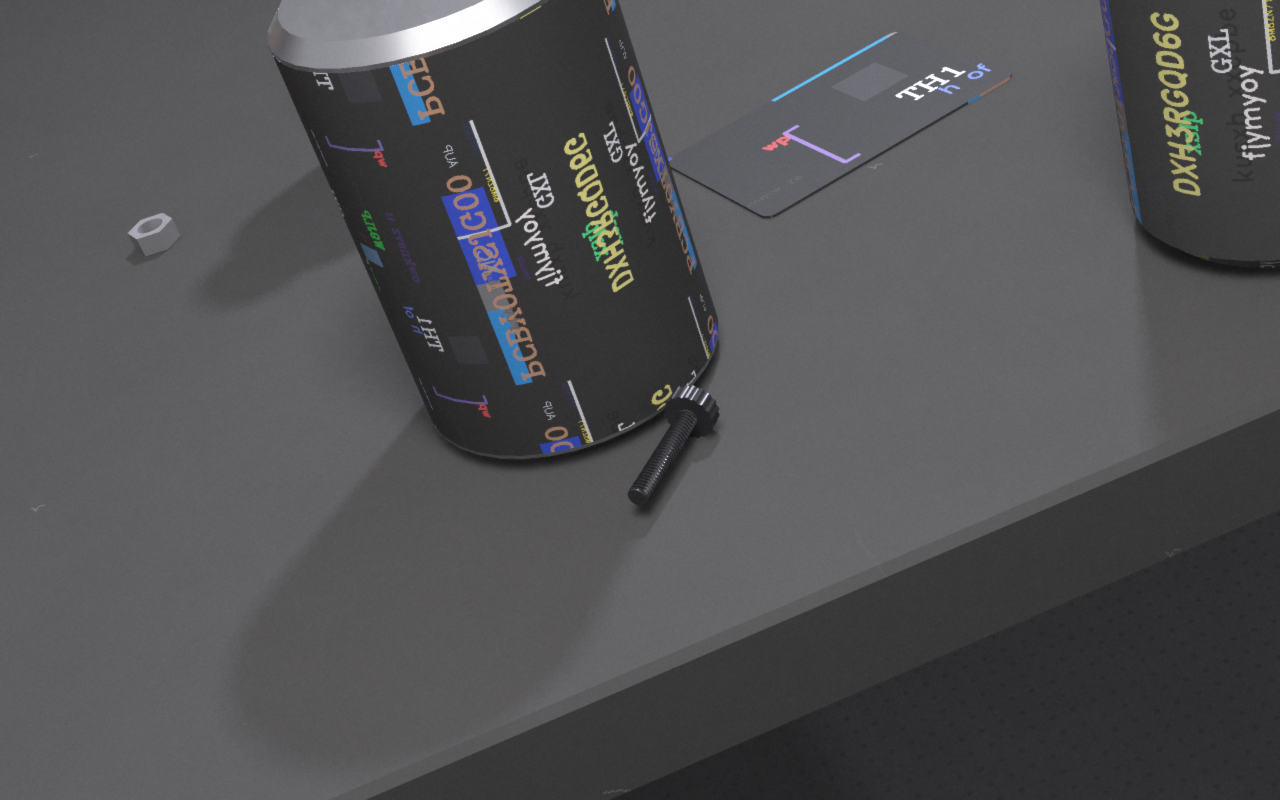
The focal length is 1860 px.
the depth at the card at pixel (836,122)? ~51.9 centimetres.
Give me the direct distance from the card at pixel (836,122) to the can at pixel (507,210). ~16.0 centimetres.
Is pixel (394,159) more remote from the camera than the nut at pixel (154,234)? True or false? False.
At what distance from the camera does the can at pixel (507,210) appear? ~38.7 centimetres.
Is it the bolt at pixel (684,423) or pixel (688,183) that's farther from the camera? Pixel (688,183).
